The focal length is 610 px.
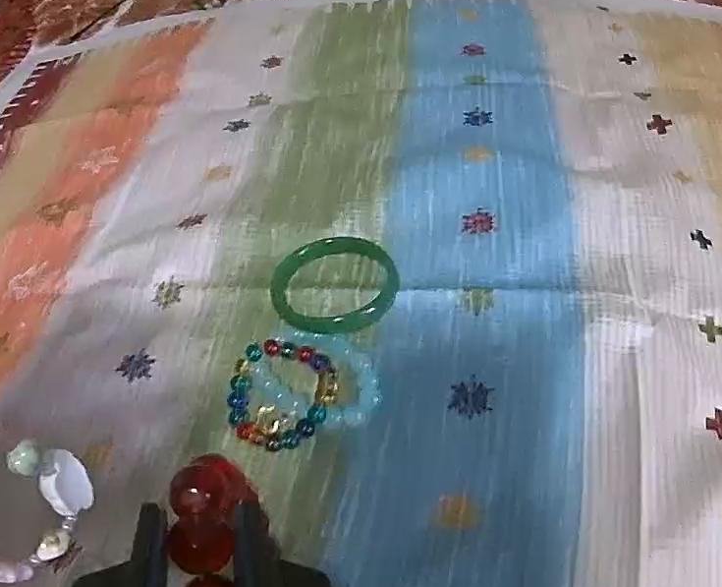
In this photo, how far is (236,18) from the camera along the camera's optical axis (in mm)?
622

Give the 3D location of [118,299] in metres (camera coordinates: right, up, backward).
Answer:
(-0.157, -0.002, -0.372)

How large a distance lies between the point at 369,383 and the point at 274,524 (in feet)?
0.28

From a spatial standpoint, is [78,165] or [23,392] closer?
[23,392]

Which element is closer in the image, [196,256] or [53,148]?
[196,256]

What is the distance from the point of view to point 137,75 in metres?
0.58

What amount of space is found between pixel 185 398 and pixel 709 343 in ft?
0.97

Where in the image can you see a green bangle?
[335,284]

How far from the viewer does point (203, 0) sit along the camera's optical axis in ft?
2.22

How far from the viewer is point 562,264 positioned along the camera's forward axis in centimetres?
33.8

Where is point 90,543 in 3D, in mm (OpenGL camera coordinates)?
(-133, -126, -263)

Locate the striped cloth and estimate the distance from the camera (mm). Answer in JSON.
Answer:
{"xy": [645, 351], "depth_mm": 294}

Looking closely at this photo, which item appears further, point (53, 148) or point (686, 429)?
point (53, 148)

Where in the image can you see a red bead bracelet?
(203,543)

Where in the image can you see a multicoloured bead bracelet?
[281,398]

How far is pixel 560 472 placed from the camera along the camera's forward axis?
26.3cm

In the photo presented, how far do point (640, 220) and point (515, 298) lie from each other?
0.345ft

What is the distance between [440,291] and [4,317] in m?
0.30

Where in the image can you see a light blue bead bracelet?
(360, 385)

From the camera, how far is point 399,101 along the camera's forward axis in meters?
0.47

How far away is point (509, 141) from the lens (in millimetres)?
411

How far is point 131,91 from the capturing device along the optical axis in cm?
55.8
